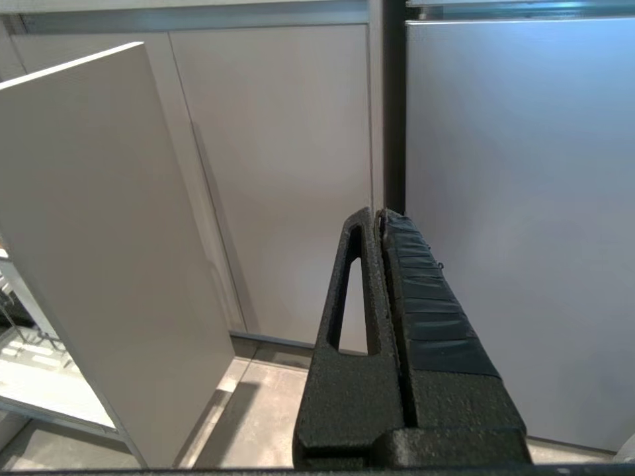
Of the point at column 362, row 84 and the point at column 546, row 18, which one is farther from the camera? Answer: The point at column 362, row 84.
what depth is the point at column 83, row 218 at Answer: About 0.548 metres.
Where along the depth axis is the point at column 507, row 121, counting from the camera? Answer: About 0.488 metres.
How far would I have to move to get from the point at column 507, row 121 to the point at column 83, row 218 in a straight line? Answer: About 0.531 metres.
